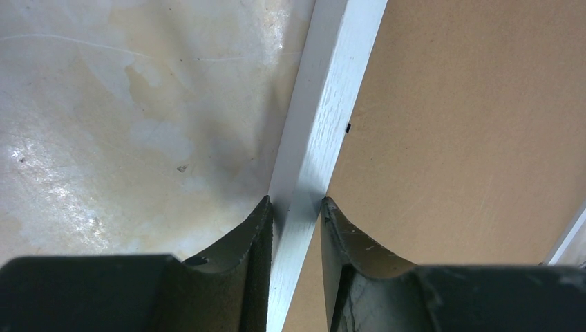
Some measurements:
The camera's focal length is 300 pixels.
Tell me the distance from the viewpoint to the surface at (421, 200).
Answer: 184 mm
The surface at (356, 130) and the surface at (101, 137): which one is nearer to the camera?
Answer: the surface at (101, 137)
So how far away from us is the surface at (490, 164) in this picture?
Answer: 197 mm
